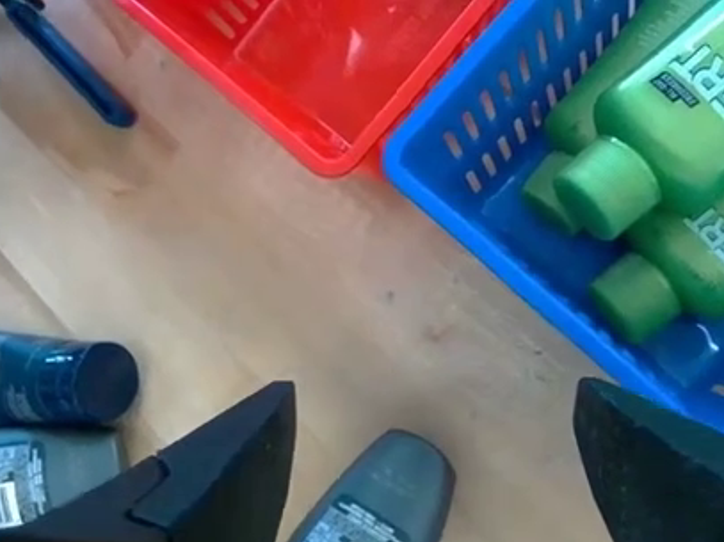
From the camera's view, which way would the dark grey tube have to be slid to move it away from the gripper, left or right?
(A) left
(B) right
(A)
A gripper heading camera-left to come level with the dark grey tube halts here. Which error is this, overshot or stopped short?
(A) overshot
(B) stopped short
(B)
